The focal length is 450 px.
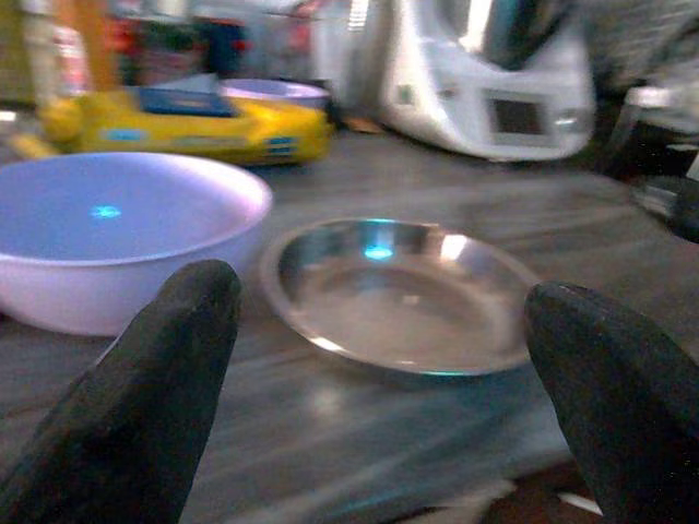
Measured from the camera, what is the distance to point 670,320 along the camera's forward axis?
0.276 meters

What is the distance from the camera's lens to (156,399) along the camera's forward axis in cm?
6.0

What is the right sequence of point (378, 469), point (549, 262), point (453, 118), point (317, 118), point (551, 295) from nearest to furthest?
1. point (551, 295)
2. point (378, 469)
3. point (549, 262)
4. point (317, 118)
5. point (453, 118)

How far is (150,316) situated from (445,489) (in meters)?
0.140

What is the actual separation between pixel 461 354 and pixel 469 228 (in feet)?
0.573

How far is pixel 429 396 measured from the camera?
0.197 meters

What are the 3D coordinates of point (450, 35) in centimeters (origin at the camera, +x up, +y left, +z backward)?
(30.9, -13.0, -60.0)

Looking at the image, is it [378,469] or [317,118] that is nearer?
[378,469]

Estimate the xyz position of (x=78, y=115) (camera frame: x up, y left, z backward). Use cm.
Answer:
(12.4, 23.5, -37.0)

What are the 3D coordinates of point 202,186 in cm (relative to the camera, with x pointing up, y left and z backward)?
(4.5, 9.1, -26.1)

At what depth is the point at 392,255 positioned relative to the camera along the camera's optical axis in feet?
0.934

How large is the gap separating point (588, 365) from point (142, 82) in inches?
23.24

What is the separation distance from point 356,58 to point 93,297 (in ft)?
2.094

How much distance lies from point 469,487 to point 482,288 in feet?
0.409

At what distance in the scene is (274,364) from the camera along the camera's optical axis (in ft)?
0.666

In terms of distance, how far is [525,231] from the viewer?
379 mm

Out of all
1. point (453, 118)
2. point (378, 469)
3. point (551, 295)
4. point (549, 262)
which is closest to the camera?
point (551, 295)

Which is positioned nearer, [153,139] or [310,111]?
[153,139]

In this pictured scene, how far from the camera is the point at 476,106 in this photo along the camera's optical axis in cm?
59.7

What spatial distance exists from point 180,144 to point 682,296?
0.413 metres

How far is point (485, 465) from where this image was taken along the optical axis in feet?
0.569

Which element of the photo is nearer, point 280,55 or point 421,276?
point 421,276

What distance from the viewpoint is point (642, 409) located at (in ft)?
0.212
